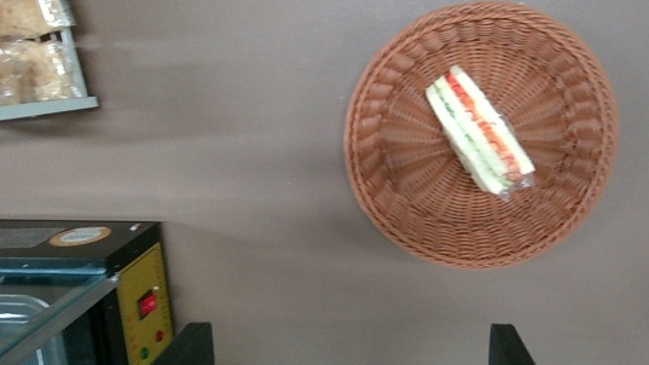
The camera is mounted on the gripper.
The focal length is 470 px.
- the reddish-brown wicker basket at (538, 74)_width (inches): 11.5
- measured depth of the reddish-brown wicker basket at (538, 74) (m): 0.530
